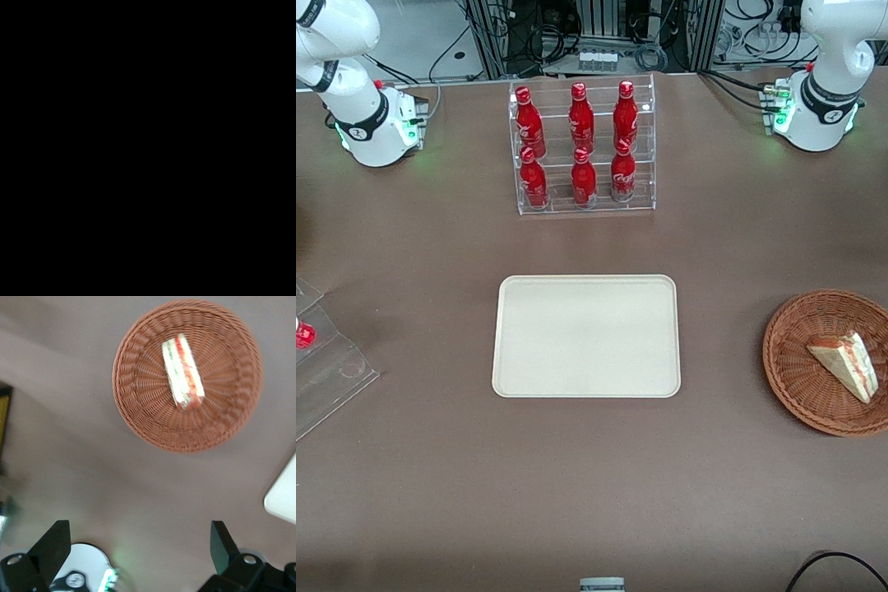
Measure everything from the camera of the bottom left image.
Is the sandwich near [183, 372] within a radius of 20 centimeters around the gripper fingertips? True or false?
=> False
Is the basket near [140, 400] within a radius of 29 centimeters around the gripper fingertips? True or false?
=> False
